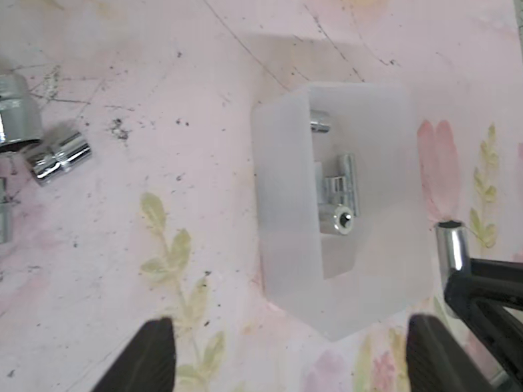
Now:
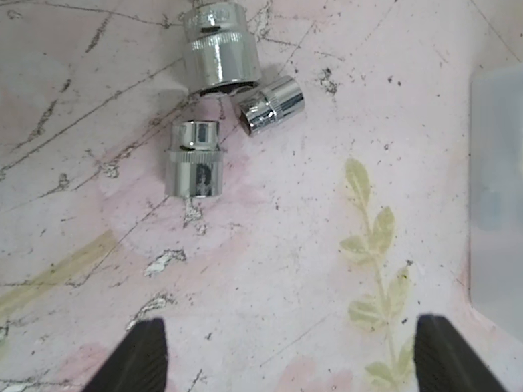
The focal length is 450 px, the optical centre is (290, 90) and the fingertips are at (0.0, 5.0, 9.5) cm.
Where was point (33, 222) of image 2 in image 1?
out of view
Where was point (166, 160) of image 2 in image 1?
out of view
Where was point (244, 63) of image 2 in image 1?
[26, 125]
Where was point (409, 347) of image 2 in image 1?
[213, 345]
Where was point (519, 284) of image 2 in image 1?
[290, 273]
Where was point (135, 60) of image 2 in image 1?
out of view
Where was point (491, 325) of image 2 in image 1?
[284, 313]
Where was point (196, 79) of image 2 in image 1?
out of view
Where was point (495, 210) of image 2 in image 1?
[273, 217]
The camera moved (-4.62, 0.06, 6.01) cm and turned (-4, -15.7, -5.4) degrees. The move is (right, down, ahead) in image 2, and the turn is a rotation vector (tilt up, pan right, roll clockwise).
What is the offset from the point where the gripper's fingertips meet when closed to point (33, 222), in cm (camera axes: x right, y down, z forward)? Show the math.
Same point in image 1: out of view, so can't triangulate
Estimated depth ≈ 17.7 cm
Right of the camera ≈ -10.1 cm
Down from the camera ≈ 4.9 cm
From the fingertips = (right, down, depth) - fingertips = (-10.1, 4.9, 17.7) - (0.0, 5.0, 9.5) = (-10.1, -0.1, 8.2) cm
Between the fingers? no
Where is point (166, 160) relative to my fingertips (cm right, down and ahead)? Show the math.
Same point in image 1: out of view, so can't triangulate
Estimated depth ≈ 19.8 cm
Right of the camera ≈ -5.4 cm
Down from the camera ≈ 2.9 cm
From the fingertips = (right, down, depth) - fingertips = (-5.4, 2.9, 19.8) - (0.0, 5.0, 9.5) = (-5.4, -2.1, 10.3) cm
Between the fingers? no
